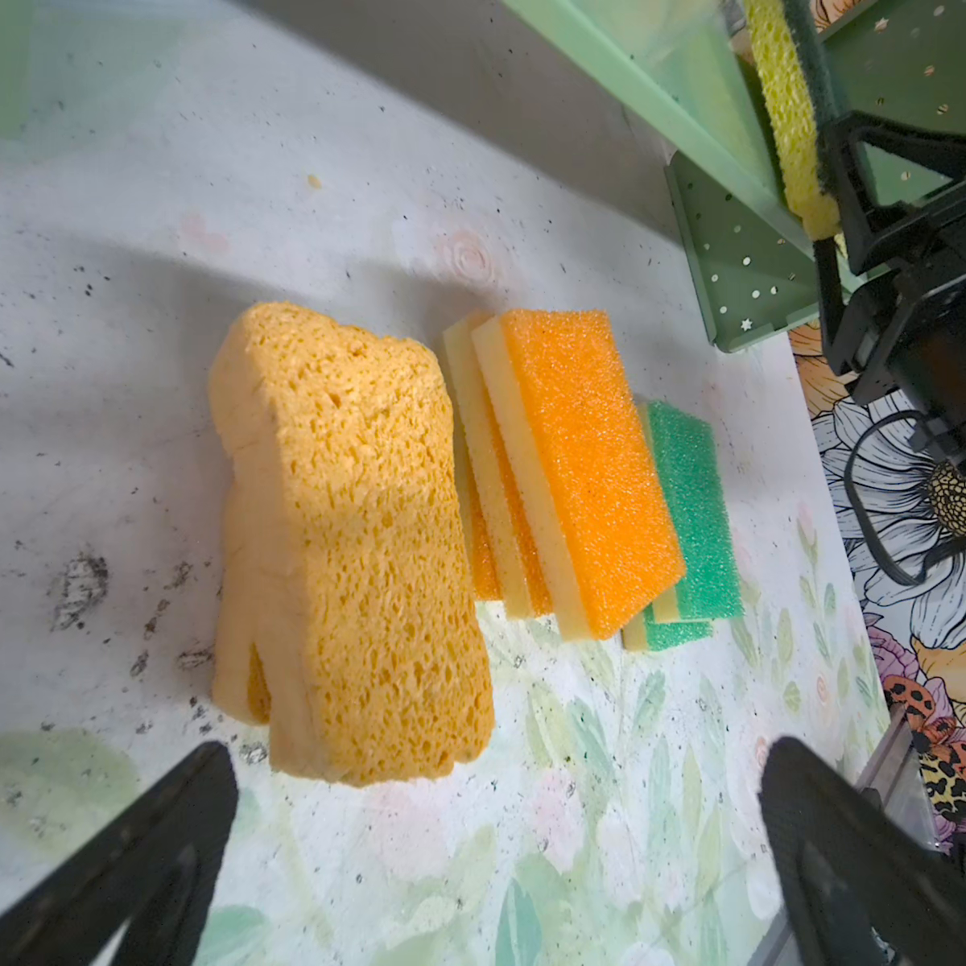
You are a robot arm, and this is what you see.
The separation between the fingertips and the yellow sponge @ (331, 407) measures four inches.
